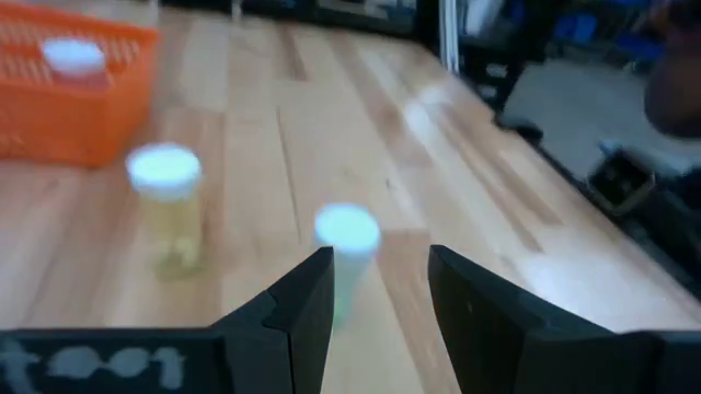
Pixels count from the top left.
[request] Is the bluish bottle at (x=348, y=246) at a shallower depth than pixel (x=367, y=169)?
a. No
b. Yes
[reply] b
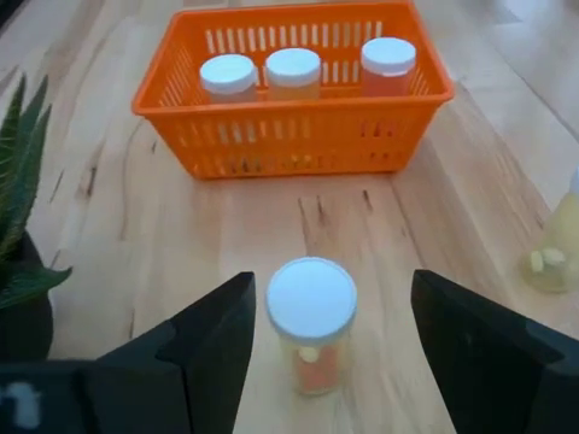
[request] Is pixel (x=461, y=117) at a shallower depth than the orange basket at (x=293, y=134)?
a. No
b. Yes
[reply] a
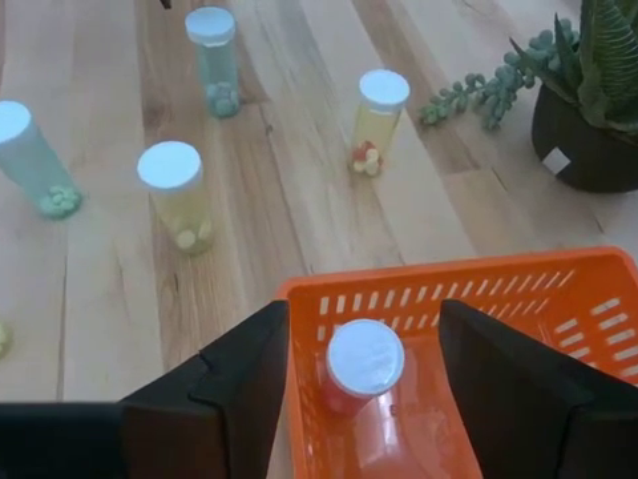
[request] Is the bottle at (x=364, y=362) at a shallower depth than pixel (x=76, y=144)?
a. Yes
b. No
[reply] a
